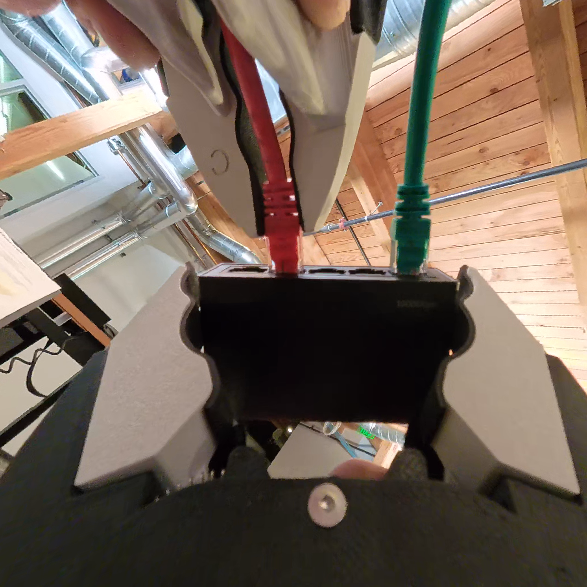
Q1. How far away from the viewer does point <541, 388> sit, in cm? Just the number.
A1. 6.8

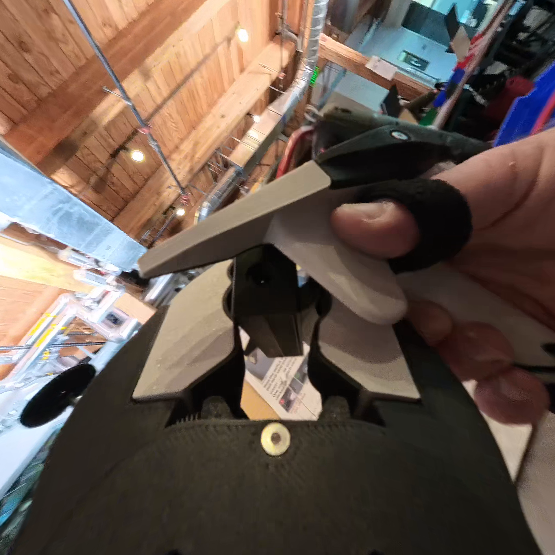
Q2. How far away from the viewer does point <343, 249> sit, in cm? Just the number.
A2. 7.4

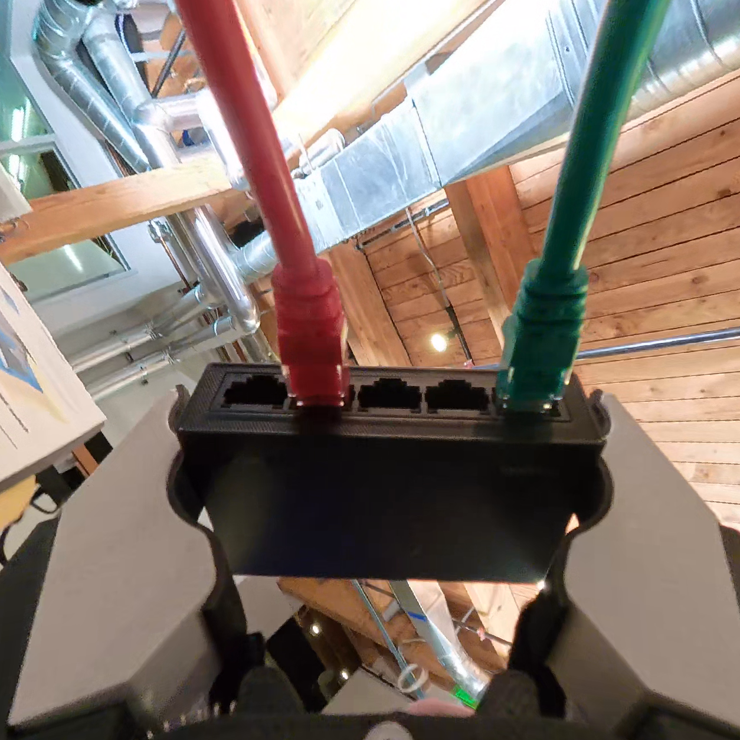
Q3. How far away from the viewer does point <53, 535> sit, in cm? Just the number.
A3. 7.9

